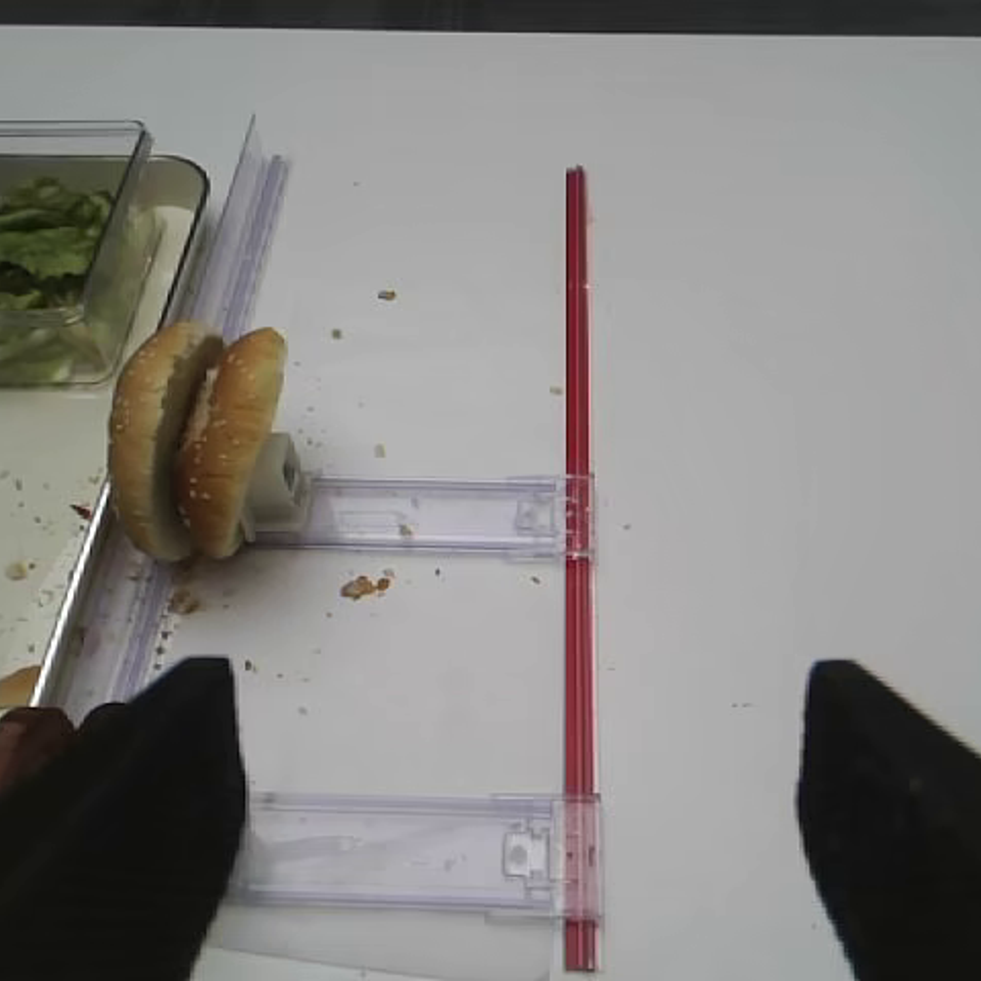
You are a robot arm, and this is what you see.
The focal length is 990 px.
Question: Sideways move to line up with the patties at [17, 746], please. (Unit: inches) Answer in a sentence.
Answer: Taken left-right from the claw, the patties at [17, 746] is located 5.8 inches left.

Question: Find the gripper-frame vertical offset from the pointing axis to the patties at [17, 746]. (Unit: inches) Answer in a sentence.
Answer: For the arm to point straight at the patties at [17, 746], its up/down shift in the end effector's frame is 4.4 inches down.

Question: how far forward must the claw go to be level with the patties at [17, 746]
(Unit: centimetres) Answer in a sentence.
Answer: The forward offset of the patties at [17, 746] from the gripper's fingertips along the gripper's axis is 14.6 centimetres.

